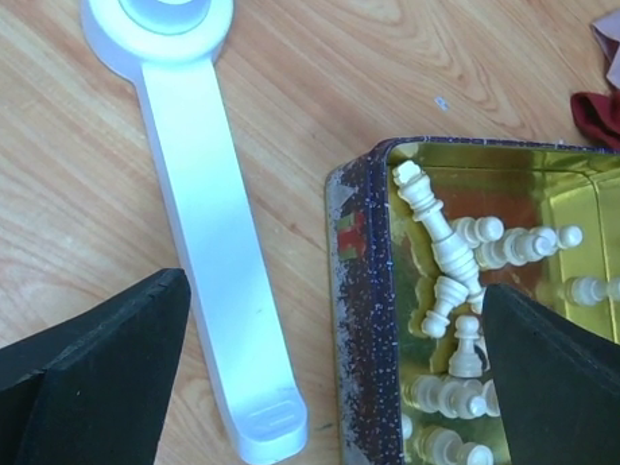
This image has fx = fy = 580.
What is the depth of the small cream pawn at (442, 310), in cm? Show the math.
True size ~ 2.9 cm
Edge pixels: (431, 337), (455, 280)
Size in pixels = sqrt((455 - 431)**2 + (337 - 280)**2) = 62 px
Distance = focal length * true size / size in pixels = 580 * 2.9 / 62 = 27.1 cm
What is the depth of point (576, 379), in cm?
9.2
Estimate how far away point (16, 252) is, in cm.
21.8
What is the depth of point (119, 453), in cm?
10.6
